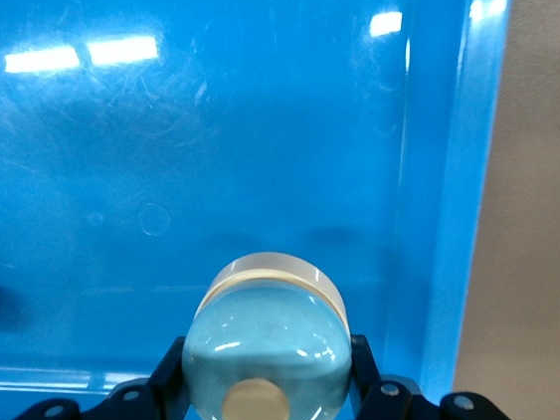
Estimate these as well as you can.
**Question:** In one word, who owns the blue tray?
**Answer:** Unknown

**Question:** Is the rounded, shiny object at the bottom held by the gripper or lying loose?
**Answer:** It looks held between the jaws

**Question:** what is distance of point column 138, row 198 to the camera
**Answer:** 183 mm

**Question:** Could you figure out which of the blue tray near column 442, row 190 and the spot near column 266, row 369 is farther away?
**Answer:** the blue tray

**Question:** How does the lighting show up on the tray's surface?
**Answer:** Overhead lights make bright white reflections on the glossy surface.

